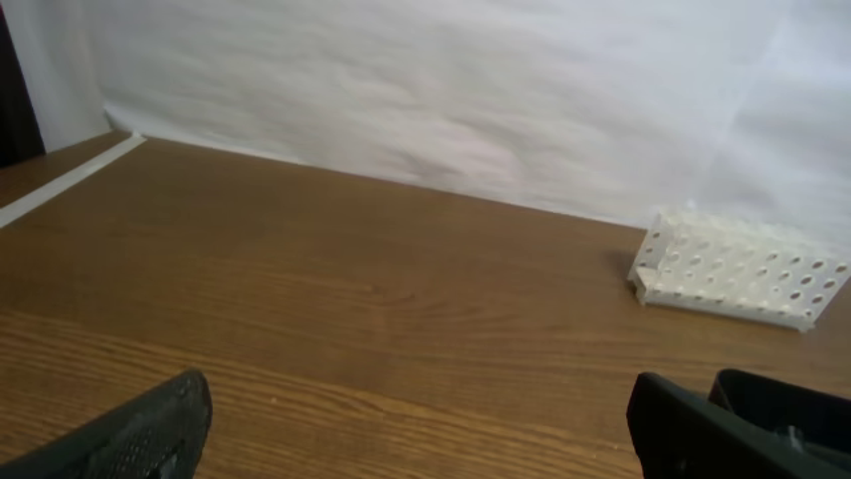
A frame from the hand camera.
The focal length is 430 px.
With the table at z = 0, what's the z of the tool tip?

17.4 centimeters.

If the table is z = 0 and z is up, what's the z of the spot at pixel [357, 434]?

0.0 centimeters.

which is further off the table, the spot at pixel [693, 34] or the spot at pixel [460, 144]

The spot at pixel [693, 34].

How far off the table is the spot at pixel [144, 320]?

0.0 centimeters.

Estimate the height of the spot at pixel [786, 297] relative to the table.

3.4 centimeters.

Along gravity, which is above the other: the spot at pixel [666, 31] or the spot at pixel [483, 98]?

The spot at pixel [666, 31].

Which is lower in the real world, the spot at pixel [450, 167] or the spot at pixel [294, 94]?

The spot at pixel [450, 167].

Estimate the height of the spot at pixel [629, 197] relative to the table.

4.1 centimeters.

